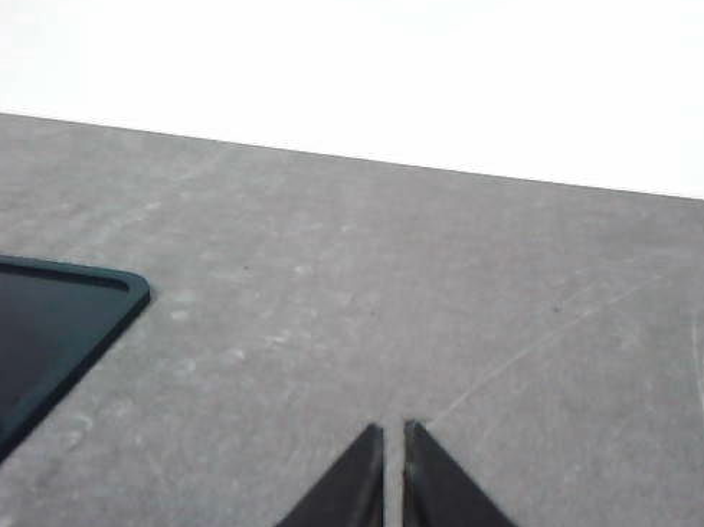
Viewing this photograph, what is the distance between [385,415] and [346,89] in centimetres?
46.2

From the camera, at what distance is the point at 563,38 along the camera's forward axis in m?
0.655

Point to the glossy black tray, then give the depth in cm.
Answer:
(51, 318), 40.3 cm

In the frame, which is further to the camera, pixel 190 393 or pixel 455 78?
pixel 455 78

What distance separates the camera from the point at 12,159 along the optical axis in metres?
0.661

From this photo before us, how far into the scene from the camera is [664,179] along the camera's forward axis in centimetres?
69.5

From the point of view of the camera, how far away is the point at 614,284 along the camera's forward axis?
1.630 ft

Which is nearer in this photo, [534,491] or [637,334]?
[534,491]

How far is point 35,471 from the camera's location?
0.976 feet

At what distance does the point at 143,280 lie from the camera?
1.448 feet

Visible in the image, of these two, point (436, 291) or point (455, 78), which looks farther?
point (455, 78)

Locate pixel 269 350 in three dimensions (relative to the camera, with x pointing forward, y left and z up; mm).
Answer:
(391, 49, -52)

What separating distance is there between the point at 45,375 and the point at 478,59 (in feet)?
1.684

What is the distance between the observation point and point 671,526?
28.3 centimetres

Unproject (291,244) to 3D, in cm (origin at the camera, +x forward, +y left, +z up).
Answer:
(52.6, 4.8, 1.5)

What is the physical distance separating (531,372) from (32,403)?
27.0 cm

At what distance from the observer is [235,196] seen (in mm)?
613

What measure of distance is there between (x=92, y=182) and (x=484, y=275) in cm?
36.9
